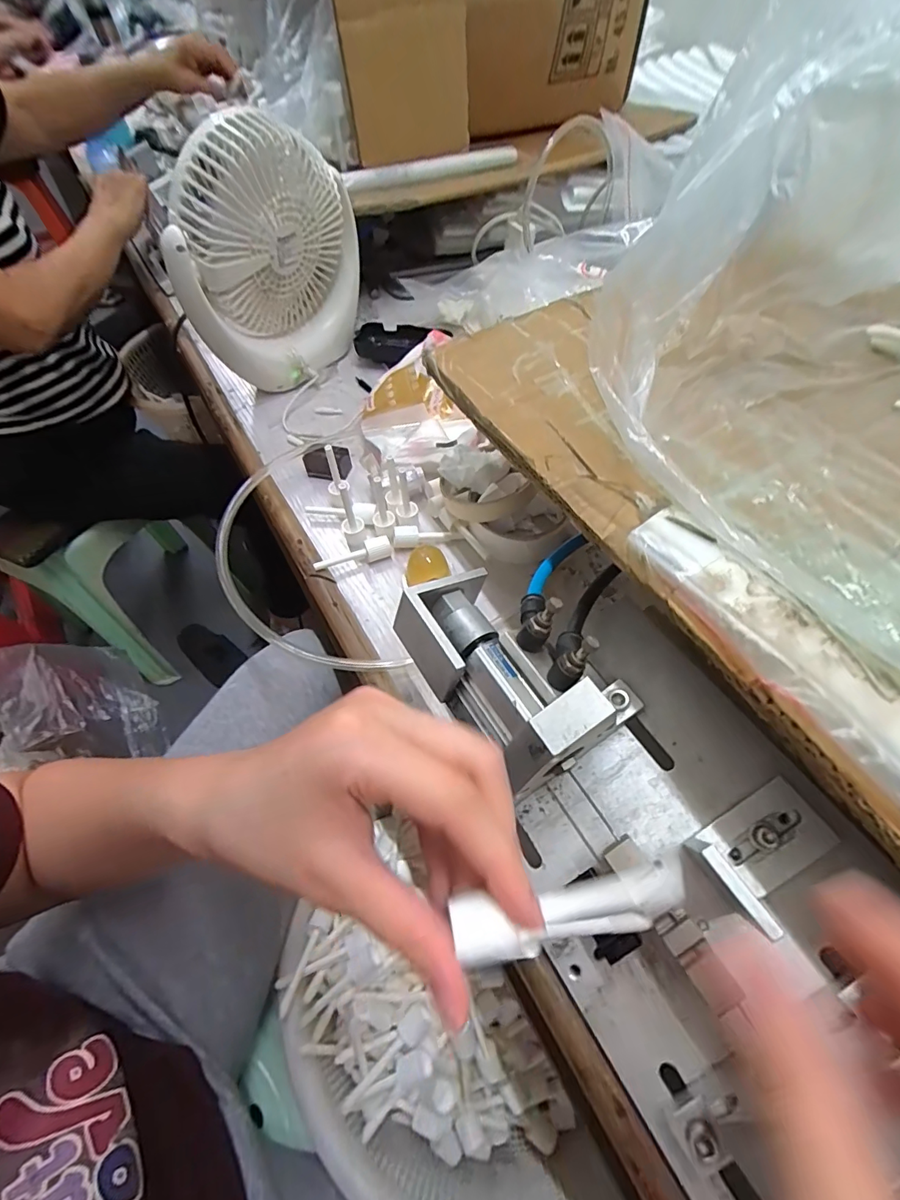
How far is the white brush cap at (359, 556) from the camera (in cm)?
40.4
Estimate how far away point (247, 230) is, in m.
0.444
